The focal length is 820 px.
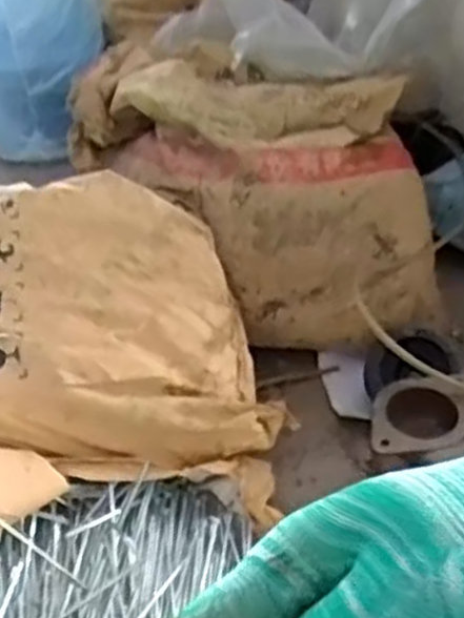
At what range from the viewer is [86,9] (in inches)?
56.34

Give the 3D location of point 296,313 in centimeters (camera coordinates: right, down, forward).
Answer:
(8.2, 0.8, 106.2)

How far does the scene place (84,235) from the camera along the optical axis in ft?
3.103

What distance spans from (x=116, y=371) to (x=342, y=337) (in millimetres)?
344

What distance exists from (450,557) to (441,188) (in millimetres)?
1100

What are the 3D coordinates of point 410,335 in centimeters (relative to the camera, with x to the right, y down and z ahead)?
(22.7, 3.6, 104.8)

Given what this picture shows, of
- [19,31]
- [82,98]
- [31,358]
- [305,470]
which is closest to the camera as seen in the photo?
[31,358]

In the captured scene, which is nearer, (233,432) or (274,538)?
(274,538)

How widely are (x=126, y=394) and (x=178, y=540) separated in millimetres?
177

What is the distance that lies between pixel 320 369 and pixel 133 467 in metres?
0.347

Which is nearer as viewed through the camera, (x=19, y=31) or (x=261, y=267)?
(x=261, y=267)

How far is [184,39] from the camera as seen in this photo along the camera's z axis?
50.01 inches

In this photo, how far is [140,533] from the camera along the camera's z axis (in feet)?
2.929

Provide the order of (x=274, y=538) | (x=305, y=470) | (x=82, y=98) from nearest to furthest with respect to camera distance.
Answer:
(x=274, y=538) → (x=305, y=470) → (x=82, y=98)

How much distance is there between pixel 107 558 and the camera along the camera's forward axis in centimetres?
85.2

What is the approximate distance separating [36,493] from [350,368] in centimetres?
48.7

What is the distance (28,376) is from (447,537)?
0.710m

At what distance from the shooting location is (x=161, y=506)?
0.925 metres

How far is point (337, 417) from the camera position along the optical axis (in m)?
1.056

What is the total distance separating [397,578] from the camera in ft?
0.694

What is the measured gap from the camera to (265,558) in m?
0.235

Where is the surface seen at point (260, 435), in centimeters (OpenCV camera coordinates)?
(3.3, 14.8, 93.6)
